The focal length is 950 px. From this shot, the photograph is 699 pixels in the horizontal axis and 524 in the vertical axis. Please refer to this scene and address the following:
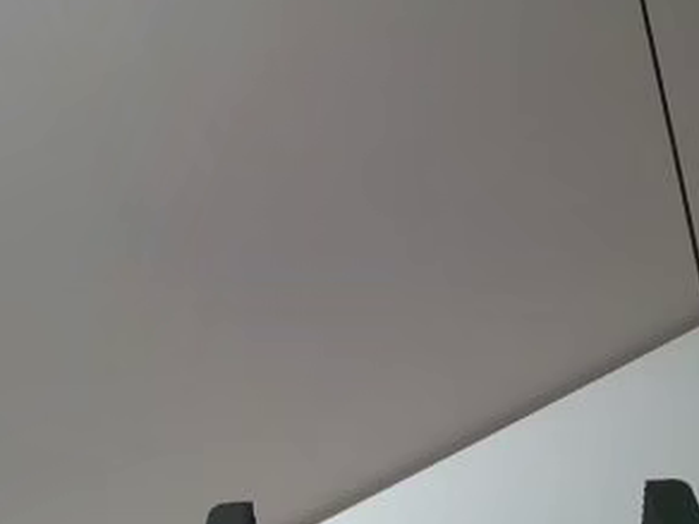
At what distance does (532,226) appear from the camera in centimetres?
61.3

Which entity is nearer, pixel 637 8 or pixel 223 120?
pixel 223 120

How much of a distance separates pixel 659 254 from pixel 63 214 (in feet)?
1.30

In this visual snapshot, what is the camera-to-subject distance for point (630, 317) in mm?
658

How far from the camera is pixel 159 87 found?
51.1 cm

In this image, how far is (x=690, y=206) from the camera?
25.79 inches

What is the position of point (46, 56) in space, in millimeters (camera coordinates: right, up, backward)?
(-155, 106, -488)

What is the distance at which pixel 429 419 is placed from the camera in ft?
2.03

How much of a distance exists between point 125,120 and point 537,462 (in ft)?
1.04

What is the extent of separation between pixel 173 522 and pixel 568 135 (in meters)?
0.34

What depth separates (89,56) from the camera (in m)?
0.49

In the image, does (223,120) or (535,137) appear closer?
(223,120)

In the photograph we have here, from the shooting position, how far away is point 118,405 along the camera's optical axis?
0.54 m

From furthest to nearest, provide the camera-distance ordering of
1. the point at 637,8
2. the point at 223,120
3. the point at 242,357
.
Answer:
the point at 637,8, the point at 242,357, the point at 223,120

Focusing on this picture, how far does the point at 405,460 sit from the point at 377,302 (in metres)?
0.11

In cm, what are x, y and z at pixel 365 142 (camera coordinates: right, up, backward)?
(1.0, 7.1, -55.9)

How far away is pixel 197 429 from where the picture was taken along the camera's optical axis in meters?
0.56

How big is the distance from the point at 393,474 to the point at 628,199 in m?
0.24

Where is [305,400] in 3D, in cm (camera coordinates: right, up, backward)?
(-2.6, -8.4, -58.3)

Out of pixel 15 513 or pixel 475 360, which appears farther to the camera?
pixel 475 360

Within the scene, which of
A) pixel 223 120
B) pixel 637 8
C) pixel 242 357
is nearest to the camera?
pixel 223 120

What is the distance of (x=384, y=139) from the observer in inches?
22.16

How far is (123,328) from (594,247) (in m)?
0.31
